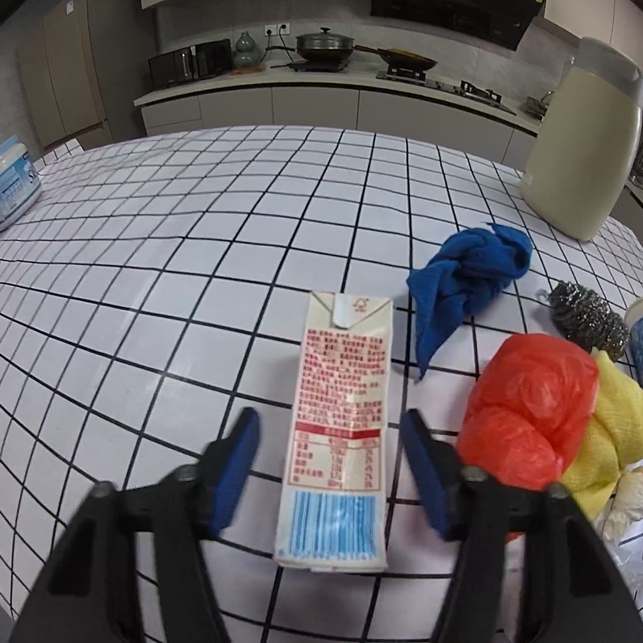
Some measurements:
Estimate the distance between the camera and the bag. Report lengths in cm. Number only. 10.3
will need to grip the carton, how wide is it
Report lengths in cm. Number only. 3.2
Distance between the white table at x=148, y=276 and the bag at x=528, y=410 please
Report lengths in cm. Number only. 25.4
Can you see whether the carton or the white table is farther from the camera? white table
